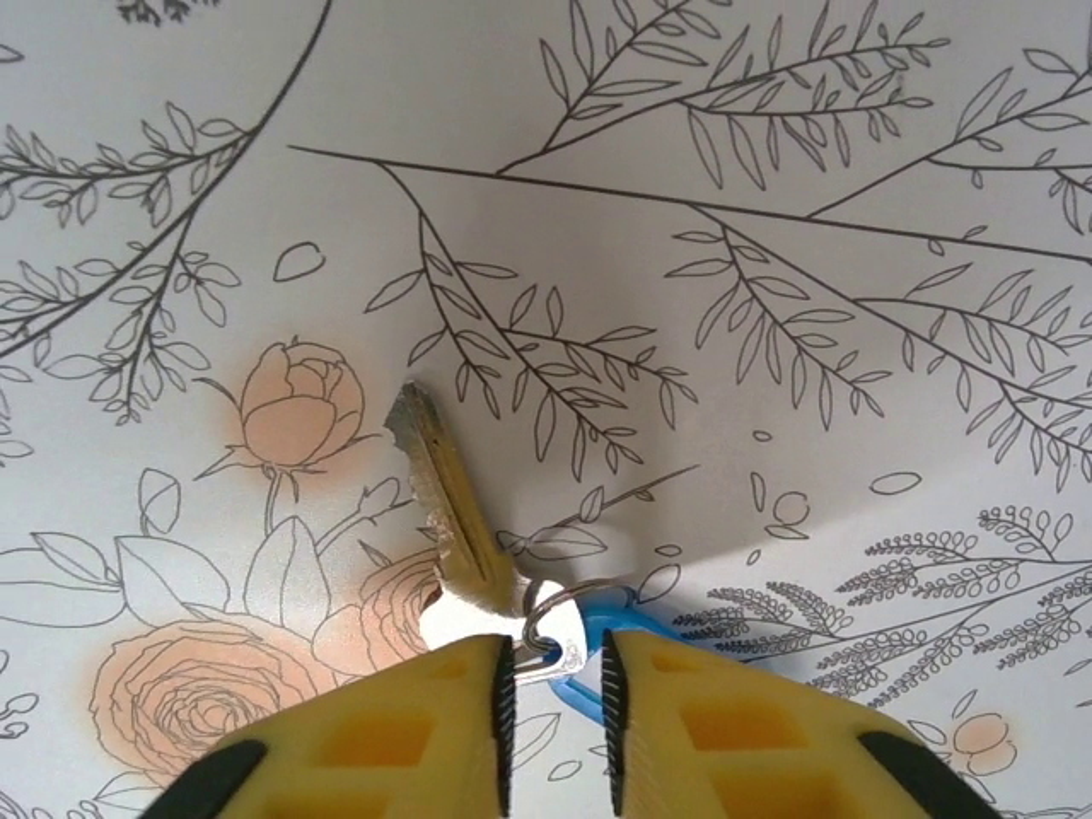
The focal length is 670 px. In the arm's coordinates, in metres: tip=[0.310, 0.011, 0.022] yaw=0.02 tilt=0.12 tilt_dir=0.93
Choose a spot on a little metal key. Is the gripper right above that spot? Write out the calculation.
Little metal key: pixel (447, 502)
Spot straight below the gripper: (552, 610)
Error right in the picture ~ -0.015 m
Error up in the picture ~ 0.020 m
Picture right, in the arm's axes = (cos(yaw), sin(yaw)) = (cos(0.02), sin(0.02)) = (1.000, 0.020)
Picture up, in the arm's axes = (-sin(yaw), cos(yaw)) = (-0.020, 1.000)
Move = error right * picture right + error up * picture up = -0.015 * (1.000, 0.020) + 0.020 * (-0.020, 1.000) = (-0.015, 0.020) m
New position = tip + move = (0.310, 0.011) + (-0.015, 0.020) = (0.295, 0.031) m
Distance to move = sqrt((-0.015)**2 + 0.020**2) = 0.025 m
Lined up (within 0.02 m)? 0.025 >= 0.02, so no
